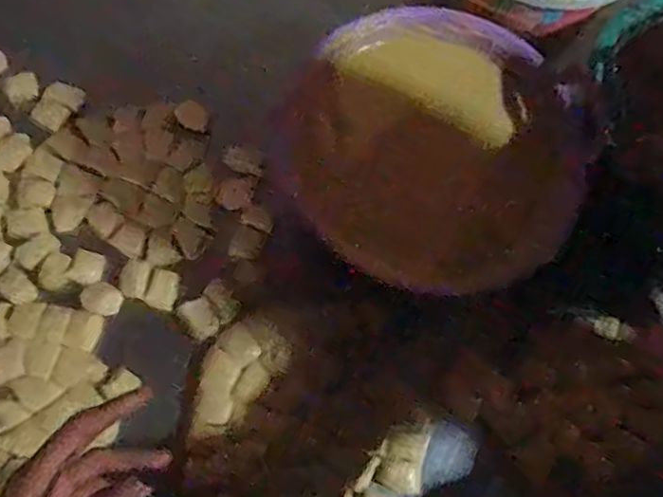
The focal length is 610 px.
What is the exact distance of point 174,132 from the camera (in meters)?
0.66

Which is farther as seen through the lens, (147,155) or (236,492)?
(147,155)

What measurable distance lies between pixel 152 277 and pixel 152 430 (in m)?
0.15

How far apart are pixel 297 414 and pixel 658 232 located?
38.3 cm

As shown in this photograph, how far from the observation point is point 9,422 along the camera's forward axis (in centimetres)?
53.6

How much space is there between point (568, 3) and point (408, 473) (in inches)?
18.53

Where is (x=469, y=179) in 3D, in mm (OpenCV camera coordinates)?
(132, -67, 628)

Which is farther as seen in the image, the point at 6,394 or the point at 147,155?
the point at 147,155

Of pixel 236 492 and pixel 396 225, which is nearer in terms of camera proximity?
pixel 236 492

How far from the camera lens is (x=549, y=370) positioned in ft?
2.03

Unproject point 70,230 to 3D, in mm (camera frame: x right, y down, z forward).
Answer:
(-268, -17, 601)

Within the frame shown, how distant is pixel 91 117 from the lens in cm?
64.4

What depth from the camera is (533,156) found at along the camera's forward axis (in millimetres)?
619

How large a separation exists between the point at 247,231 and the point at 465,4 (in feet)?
1.04

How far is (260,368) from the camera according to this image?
589 millimetres

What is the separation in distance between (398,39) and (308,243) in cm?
22.3

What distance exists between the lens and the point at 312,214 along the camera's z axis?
2.077 ft

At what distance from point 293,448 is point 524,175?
13.46 inches

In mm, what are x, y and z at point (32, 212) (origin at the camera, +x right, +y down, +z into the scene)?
(-310, -36, 604)

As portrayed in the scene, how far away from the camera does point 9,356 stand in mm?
552

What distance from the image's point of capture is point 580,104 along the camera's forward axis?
0.62 metres
